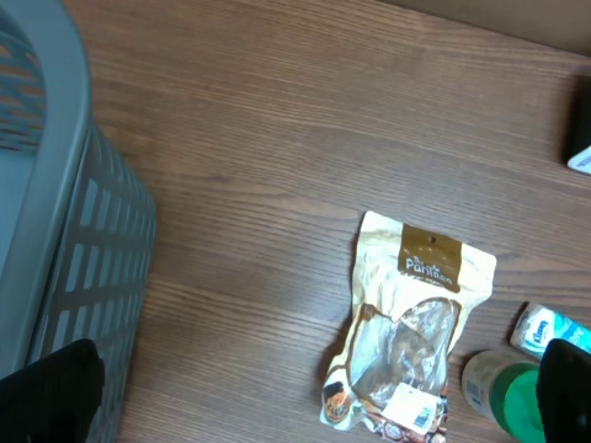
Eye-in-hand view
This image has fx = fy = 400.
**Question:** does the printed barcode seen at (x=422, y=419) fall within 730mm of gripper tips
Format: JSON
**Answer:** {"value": true}

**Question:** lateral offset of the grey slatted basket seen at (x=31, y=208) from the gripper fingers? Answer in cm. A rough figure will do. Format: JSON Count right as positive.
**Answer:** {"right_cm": -10}

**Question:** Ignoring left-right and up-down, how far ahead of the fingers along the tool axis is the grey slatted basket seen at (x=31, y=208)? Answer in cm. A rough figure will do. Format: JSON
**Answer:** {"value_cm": 7}

